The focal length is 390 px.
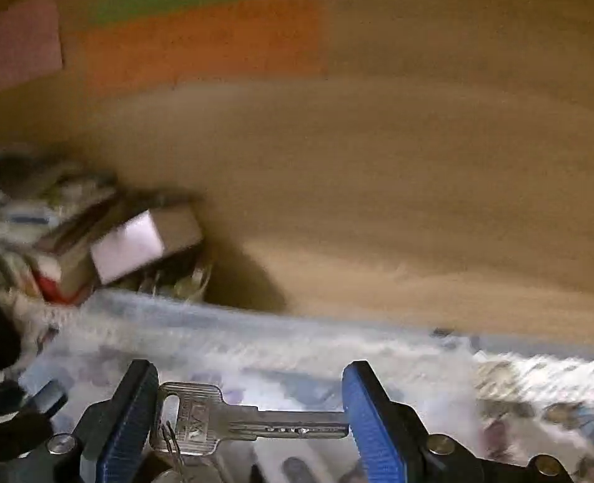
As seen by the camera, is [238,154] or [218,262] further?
[218,262]

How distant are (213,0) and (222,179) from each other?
0.499 ft

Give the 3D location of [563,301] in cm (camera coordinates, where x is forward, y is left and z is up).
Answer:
(30.2, -25.8, -5.0)

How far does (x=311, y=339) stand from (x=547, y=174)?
0.232 m

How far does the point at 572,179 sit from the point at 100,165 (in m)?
0.423

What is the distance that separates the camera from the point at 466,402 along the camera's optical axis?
247mm

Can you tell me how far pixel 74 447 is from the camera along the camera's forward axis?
61mm

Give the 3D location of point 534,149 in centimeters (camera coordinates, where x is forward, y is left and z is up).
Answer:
(25.1, -18.4, 7.3)

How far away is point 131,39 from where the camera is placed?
0.889 feet

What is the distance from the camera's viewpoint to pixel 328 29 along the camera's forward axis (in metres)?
0.246

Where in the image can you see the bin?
(258, 336)

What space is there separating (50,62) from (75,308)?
0.239 m

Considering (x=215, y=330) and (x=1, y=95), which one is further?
(x=1, y=95)

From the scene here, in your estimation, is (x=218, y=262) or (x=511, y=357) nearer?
(x=511, y=357)

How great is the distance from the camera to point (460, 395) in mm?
253

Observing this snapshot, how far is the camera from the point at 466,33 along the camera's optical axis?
8.84 inches

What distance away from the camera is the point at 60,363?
268mm

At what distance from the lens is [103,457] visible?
60 millimetres

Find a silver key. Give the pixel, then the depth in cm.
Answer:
(233, 422), 10.8 cm
